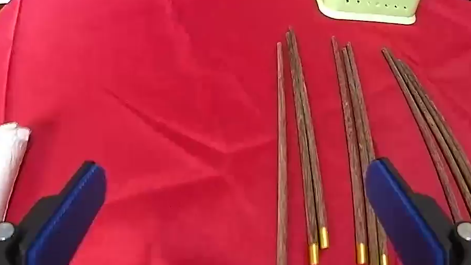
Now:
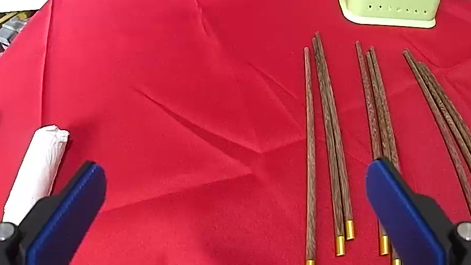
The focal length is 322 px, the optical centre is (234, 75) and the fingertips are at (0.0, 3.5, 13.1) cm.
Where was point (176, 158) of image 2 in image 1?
[140, 158]
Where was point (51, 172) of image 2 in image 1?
[12, 172]
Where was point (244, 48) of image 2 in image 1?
[213, 43]
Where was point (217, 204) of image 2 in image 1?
[182, 207]
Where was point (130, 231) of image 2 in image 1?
[93, 234]
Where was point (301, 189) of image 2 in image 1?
[271, 193]
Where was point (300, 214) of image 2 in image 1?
[269, 220]
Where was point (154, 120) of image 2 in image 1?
[117, 118]
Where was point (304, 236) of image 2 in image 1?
[273, 243]
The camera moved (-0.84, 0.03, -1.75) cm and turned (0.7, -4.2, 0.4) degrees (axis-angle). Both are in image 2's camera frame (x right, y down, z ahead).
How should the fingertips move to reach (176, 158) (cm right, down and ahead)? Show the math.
Same point in image 1: (140, 158)
Lens distortion: too large to triangulate
Depth by eye ≈ 28.0 cm
Right of the camera ≈ -5.2 cm
Down from the camera ≈ 7.4 cm
From the fingertips = (right, down, depth) - fingertips = (-5.2, 7.4, 28.0) - (0.0, 3.5, 13.1) = (-5.2, 3.9, 14.9) cm
Would the fingertips close on that exact spot? no
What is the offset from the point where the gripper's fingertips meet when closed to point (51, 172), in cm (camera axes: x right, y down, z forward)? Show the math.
Same point in image 1: (12, 172)
Lens distortion: too large to triangulate
Depth by eye ≈ 25.4 cm
Right of the camera ≈ -17.0 cm
Down from the camera ≈ 9.0 cm
From the fingertips = (right, down, depth) - fingertips = (-17.0, 9.0, 25.4) - (0.0, 3.5, 13.1) = (-17.0, 5.5, 12.3) cm
Would the fingertips close on that exact spot? no
